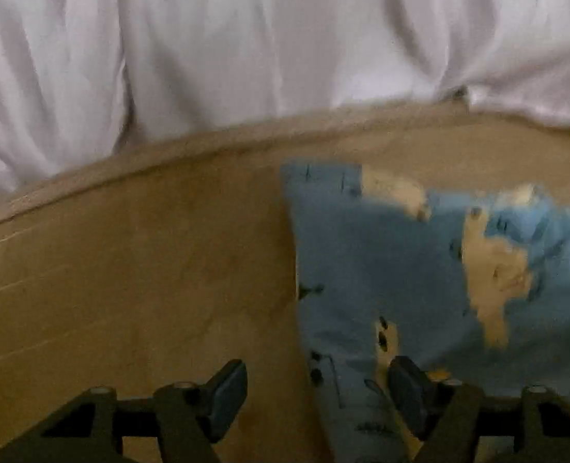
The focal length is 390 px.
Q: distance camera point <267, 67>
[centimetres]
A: Point <267, 67> appears at a camera distance of 36.5 centimetres.
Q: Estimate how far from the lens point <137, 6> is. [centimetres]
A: From the viewpoint of this photo, point <137, 6> is 28.0 centimetres away.
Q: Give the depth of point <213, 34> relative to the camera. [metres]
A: Point <213, 34> has a depth from the camera of 0.323 metres.
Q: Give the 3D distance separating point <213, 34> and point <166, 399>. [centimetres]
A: A string stretched from point <213, 34> to point <166, 399> would measure 32.7 centimetres.
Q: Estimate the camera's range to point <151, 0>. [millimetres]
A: The estimated depth of point <151, 0> from the camera is 279 millimetres.
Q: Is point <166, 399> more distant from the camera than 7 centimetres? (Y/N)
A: Y
